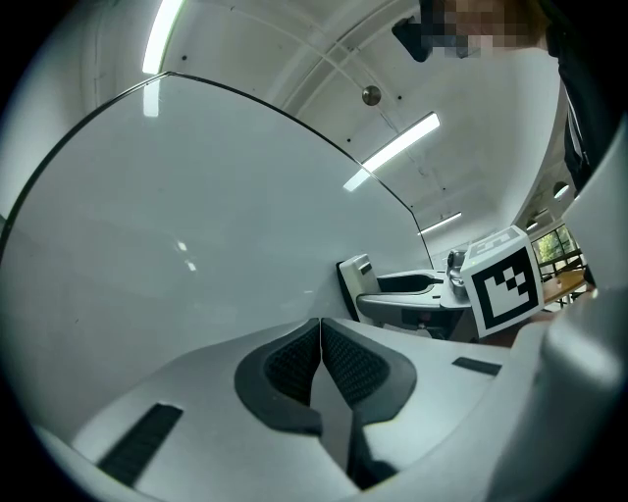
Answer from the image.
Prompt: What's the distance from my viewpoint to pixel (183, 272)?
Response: About 4 inches from the camera.

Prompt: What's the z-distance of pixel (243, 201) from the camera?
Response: 6 inches, roughly.

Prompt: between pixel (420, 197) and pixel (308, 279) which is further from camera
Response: My answer is pixel (420, 197).

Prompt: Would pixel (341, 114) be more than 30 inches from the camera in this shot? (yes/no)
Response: Yes.

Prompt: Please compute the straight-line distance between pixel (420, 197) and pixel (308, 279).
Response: That's roughly 165 inches.

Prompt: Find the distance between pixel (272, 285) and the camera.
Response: Estimated at 6 inches.

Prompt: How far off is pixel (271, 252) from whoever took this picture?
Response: It's 6 inches away.

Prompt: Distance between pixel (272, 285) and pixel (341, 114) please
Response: Somewhere around 102 inches.

